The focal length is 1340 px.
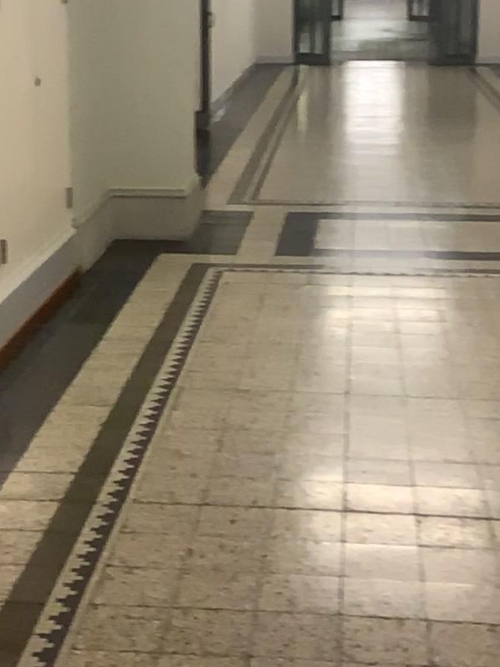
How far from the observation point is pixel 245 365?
16.5ft

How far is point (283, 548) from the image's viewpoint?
3600 millimetres

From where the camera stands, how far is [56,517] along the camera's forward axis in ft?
12.4

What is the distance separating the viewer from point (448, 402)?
4.65 meters

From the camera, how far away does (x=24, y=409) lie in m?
4.58
